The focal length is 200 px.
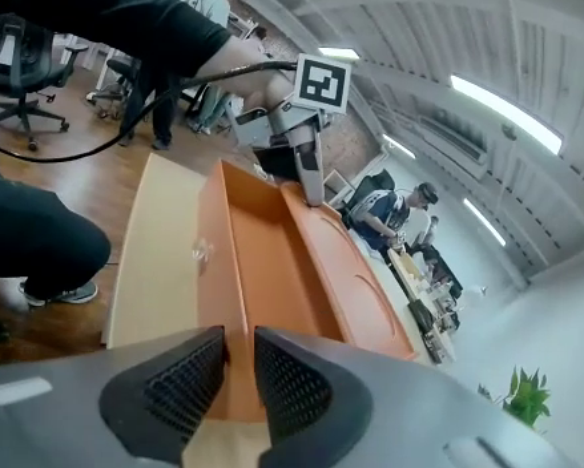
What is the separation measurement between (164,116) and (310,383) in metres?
2.073

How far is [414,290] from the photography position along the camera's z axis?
4.069 feet

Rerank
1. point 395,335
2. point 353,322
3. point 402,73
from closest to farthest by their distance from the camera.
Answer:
1. point 353,322
2. point 395,335
3. point 402,73

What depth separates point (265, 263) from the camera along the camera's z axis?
207 mm

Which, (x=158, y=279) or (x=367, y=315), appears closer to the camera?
(x=158, y=279)

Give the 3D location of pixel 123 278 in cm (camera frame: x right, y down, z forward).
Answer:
(-11.5, 3.3, 10.6)

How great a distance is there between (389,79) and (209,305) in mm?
4393

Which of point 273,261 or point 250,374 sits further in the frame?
point 273,261

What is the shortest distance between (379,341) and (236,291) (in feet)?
0.465

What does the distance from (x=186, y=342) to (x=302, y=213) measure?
0.188m

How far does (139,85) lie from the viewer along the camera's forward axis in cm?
107.7

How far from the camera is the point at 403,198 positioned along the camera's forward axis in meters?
1.892

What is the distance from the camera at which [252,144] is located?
242mm

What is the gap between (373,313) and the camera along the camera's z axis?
20.1cm

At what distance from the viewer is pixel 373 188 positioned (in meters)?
2.131

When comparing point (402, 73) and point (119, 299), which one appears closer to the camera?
point (119, 299)

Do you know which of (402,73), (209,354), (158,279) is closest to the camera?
(209,354)

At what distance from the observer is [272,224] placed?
28.5cm

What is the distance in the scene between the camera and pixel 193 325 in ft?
0.416

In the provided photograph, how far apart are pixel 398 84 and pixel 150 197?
4.194 meters

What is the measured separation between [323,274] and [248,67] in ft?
0.767

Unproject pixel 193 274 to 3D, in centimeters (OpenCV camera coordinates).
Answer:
(-8.1, 3.5, 15.3)

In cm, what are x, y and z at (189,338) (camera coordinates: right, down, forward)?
(-4.9, 5.4, 8.5)
